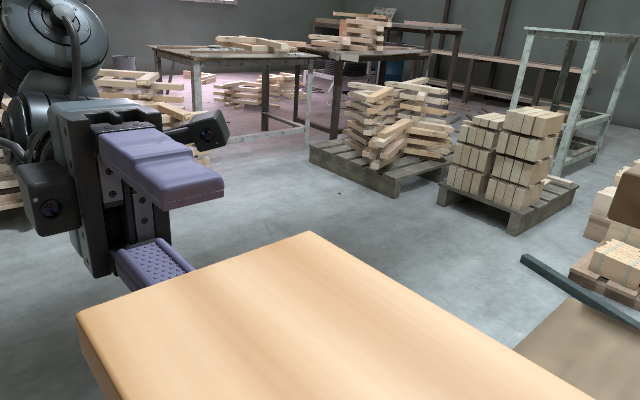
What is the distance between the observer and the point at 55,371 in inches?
42.65

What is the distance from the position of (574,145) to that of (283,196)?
2.331 metres

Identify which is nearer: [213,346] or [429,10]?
[213,346]

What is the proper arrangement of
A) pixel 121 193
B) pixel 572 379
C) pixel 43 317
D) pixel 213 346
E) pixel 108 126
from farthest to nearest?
1. pixel 43 317
2. pixel 121 193
3. pixel 108 126
4. pixel 572 379
5. pixel 213 346

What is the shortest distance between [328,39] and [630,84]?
10.833ft

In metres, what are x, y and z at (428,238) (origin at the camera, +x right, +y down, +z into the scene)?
(0.475, 0.168, 1.879)

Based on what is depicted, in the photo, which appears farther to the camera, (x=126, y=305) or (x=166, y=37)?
(x=166, y=37)

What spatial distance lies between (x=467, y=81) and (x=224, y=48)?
3.334 m

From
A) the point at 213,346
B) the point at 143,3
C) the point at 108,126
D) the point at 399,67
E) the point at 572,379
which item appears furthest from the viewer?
the point at 399,67

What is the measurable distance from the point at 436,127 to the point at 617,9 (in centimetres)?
328.8

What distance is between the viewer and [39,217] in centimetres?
22.6

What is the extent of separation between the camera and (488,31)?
17.302 feet

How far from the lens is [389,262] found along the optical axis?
5.490 ft

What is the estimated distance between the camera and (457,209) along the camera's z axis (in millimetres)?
2191

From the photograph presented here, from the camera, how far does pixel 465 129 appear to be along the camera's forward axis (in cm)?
205.0

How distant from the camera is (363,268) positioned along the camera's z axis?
0.590 ft

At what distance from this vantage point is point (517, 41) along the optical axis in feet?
16.554

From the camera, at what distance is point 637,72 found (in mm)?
4261

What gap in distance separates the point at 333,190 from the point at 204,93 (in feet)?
9.144

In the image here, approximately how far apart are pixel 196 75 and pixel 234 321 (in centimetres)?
232.2

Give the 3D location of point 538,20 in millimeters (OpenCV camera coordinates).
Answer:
(2456, -2017, 4828)

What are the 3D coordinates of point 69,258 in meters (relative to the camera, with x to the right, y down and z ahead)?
(-0.903, 0.211, 1.548)
